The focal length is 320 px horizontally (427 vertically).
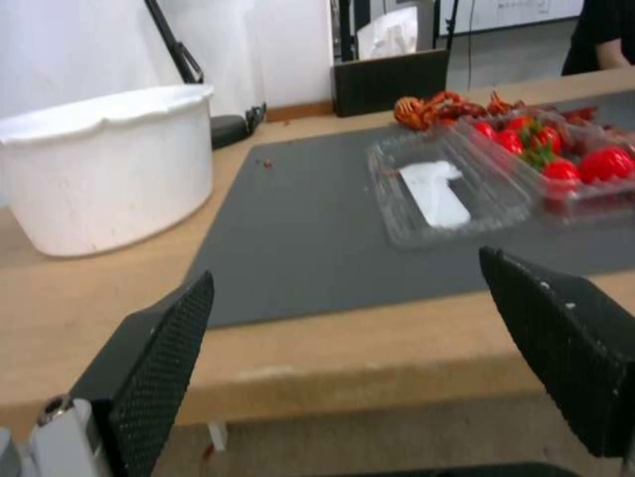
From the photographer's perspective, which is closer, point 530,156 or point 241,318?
point 241,318

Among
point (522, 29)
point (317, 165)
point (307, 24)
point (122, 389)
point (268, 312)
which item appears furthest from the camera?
point (522, 29)

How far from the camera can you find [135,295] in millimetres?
249

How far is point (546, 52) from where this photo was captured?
2.764 metres

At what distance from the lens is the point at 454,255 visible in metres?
0.233

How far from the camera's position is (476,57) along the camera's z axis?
276.9cm

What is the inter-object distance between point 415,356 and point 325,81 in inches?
25.03

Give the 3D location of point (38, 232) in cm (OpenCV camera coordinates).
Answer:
(-25.2, -0.9, 29.4)

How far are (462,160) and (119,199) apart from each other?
1.098 feet

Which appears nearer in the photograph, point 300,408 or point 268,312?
point 300,408

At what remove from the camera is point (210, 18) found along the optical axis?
0.712 m

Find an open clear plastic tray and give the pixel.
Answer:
[444, 199]

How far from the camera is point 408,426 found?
3.462 feet

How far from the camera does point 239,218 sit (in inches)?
13.08

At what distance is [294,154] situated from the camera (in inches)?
19.40

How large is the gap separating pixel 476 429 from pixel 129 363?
117.0 cm

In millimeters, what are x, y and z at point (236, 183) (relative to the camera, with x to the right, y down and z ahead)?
(-102, -60, 419)

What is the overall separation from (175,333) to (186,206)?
10.60 inches

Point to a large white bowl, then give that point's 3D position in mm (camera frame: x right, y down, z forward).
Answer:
(106,173), at (-177, -46, 275)
